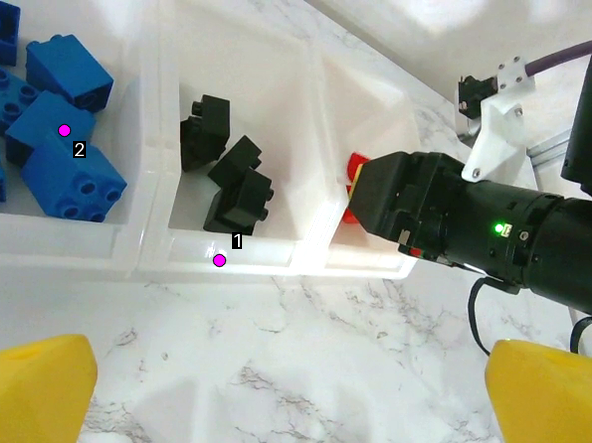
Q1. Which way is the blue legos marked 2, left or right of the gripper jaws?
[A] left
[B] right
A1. [A] left

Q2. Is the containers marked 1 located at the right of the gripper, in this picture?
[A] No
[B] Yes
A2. [A] No

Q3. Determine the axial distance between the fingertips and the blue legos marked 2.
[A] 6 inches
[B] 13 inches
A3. [A] 6 inches

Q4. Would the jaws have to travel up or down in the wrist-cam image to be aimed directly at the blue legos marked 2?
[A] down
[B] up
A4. [B] up

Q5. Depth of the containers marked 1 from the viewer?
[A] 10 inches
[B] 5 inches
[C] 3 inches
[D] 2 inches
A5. [A] 10 inches

